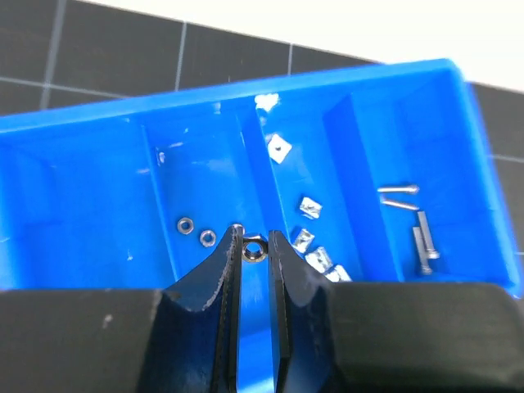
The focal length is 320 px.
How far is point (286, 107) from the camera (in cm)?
26.0
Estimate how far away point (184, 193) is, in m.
0.276
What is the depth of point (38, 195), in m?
0.223
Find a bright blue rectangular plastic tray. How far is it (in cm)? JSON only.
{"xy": [101, 179], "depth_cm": 26.1}
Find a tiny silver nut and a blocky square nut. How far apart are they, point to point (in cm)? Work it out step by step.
Tiny silver nut: pixel (251, 257), depth ≈ 14.5 cm
Blocky square nut: pixel (319, 259), depth ≈ 29.3 cm
Difference across the image ≈ 6.4 cm
Depth difference = 29.3 - 14.5 = 14.8 cm
Total distance = √(difference across the image² + depth difference²) = √(6.4² + 14.8²) = 16.1 cm
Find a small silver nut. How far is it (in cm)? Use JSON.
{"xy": [208, 237], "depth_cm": 27.7}
